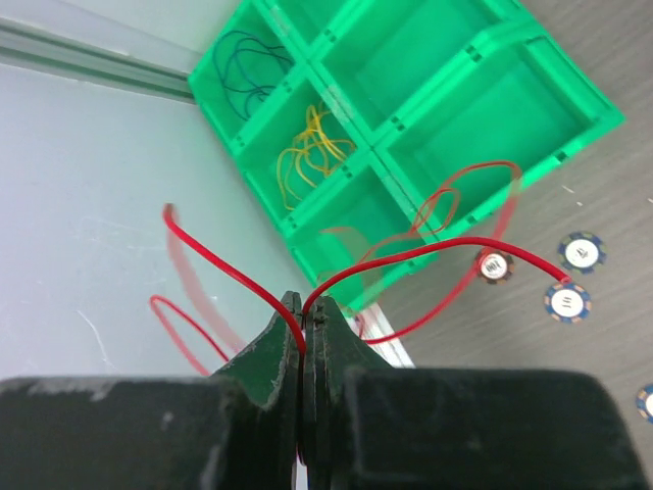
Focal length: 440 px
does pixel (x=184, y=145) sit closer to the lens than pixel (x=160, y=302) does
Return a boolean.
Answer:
false
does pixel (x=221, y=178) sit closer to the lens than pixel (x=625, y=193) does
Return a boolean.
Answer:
false
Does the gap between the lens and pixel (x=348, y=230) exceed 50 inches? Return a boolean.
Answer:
false
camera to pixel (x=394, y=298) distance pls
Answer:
about 21.1 inches
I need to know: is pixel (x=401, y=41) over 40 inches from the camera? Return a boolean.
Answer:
false
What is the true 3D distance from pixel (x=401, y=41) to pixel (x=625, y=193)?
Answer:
about 10.9 inches
